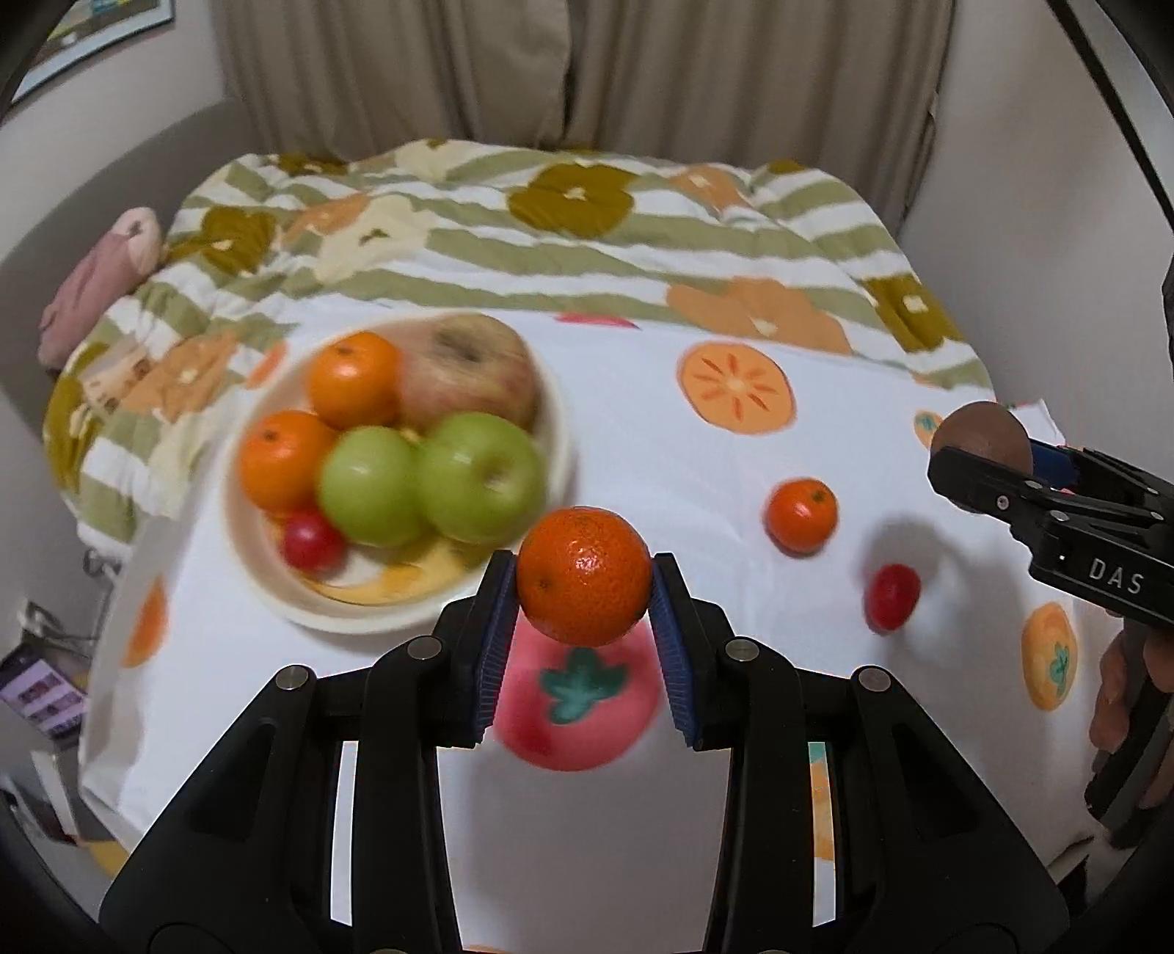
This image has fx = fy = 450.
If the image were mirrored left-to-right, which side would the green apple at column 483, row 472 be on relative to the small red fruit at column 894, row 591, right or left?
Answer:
Right.
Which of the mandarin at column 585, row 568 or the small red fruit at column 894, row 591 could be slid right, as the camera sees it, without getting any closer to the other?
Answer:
The small red fruit.
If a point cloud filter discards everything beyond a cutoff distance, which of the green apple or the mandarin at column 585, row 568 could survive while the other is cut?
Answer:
The mandarin.
